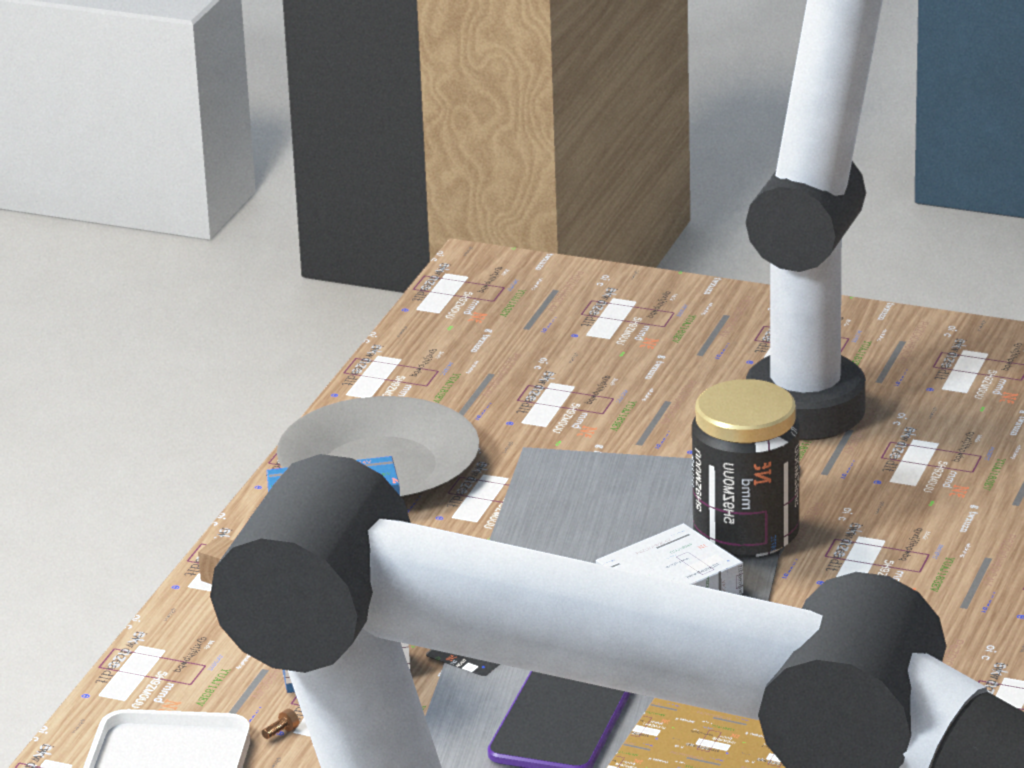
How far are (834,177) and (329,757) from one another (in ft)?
2.991

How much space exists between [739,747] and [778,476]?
282 millimetres

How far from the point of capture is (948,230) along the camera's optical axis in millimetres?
4811

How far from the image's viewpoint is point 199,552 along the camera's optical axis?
2933 millimetres

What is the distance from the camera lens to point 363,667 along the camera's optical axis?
2.221 meters

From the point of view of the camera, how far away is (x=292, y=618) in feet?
7.183

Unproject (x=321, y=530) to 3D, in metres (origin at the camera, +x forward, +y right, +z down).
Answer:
(2.181, -0.107, 0.082)

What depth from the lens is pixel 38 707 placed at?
3.963 meters

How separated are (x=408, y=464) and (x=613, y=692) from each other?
1.225 feet

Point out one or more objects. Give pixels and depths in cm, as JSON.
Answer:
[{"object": "plate", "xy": [384, 430], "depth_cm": 312.2}, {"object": "bolt", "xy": [283, 722], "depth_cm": 276.0}]

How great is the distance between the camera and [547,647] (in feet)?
7.231

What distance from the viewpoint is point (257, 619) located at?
7.209ft

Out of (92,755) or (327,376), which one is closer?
(92,755)

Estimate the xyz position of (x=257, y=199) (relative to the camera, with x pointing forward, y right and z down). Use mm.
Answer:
(4950, -323, -234)

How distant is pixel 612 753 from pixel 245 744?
258mm

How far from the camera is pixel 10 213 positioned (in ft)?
16.205

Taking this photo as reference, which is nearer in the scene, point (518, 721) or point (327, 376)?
point (518, 721)

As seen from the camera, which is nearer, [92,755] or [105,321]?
[92,755]
